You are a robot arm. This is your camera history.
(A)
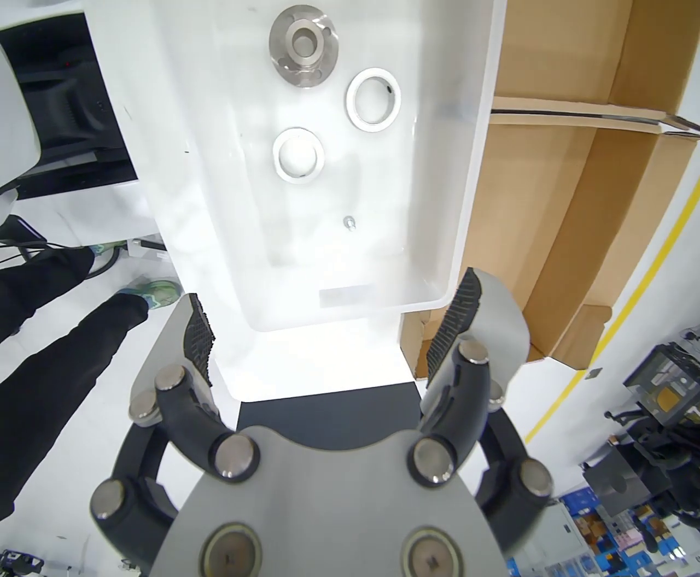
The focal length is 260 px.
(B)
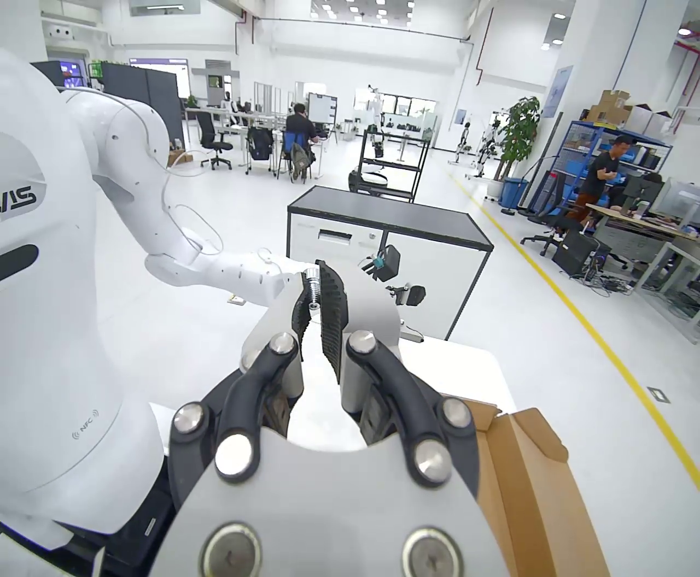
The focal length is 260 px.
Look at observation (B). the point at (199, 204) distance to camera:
328.5 centimetres
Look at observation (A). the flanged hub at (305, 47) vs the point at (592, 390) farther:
the point at (592, 390)
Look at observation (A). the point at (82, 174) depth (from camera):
54.7 centimetres
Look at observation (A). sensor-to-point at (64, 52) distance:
42.7 centimetres
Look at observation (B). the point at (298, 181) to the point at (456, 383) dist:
472.5 centimetres
